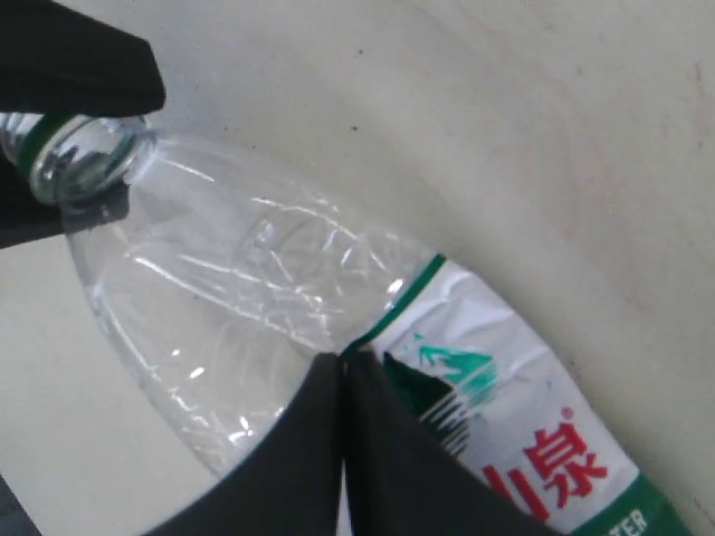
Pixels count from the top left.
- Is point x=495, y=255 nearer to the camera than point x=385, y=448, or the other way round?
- Point x=385, y=448.
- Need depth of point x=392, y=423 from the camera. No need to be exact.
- 9 centimetres.
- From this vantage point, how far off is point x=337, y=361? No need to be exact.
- 11 centimetres.
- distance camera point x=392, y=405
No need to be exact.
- 9 centimetres.
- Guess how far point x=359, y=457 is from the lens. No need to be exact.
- 8 centimetres.
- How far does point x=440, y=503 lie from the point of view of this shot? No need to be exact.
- 7 centimetres.
